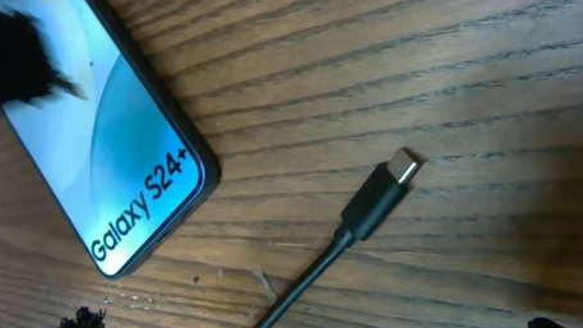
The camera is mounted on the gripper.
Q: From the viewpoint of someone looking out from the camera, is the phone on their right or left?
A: left
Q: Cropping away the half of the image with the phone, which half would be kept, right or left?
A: right
